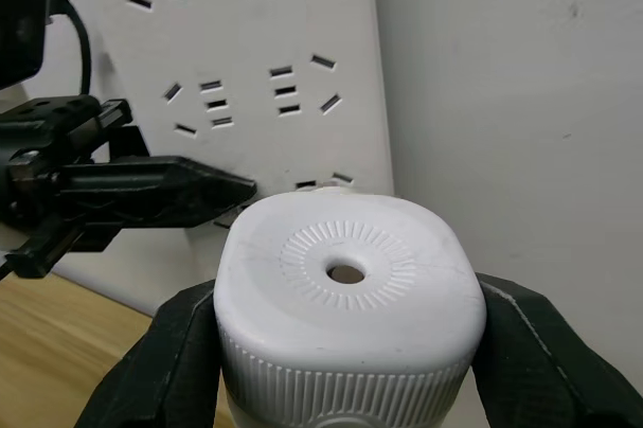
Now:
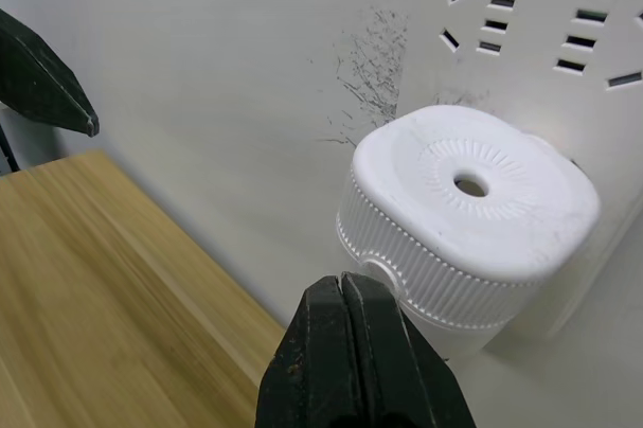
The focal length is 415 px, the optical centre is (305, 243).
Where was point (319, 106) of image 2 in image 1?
hidden
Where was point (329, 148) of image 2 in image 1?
hidden
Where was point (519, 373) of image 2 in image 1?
hidden
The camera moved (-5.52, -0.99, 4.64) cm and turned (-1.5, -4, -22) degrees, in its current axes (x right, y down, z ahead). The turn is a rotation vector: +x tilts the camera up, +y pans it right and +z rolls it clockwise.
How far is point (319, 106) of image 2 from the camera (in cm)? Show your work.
Same point in image 1: hidden, so can't triangulate
Depth by eye: about 22.9 cm
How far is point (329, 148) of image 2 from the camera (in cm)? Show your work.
Same point in image 1: hidden, so can't triangulate
Depth by eye: about 23.6 cm
